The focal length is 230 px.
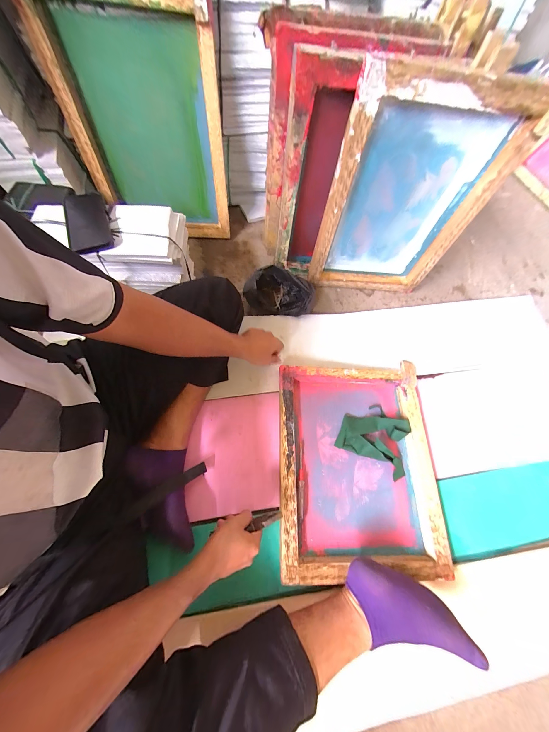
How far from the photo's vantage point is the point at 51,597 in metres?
0.316

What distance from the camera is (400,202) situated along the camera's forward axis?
0.560m

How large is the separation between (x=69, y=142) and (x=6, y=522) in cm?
85.3

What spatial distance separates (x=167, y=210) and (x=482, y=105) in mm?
616

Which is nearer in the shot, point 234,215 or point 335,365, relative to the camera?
point 335,365

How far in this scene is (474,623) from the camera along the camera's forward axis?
0.480 meters

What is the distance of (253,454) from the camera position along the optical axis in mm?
580

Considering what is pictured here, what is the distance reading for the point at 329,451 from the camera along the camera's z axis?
0.590 meters

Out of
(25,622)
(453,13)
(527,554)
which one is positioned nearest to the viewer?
(25,622)

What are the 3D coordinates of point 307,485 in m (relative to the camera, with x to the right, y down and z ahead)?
(0.078, 0.285, 0.551)

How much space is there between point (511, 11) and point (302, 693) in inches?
63.16

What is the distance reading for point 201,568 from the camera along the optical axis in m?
0.362

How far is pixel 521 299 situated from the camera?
2.549 feet

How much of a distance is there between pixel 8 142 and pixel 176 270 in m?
0.424

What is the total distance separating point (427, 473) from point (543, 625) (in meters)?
0.367

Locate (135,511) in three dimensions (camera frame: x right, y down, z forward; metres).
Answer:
(-0.247, 0.258, 0.413)

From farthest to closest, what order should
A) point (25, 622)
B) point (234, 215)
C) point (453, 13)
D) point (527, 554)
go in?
point (234, 215) → point (527, 554) → point (453, 13) → point (25, 622)

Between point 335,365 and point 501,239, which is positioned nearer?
point 335,365

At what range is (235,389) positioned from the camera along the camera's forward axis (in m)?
0.620

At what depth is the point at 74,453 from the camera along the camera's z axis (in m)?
0.327

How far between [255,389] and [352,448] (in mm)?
293

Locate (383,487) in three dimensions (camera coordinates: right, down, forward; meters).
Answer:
(0.265, 0.296, 0.566)

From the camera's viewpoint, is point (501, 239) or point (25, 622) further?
point (501, 239)
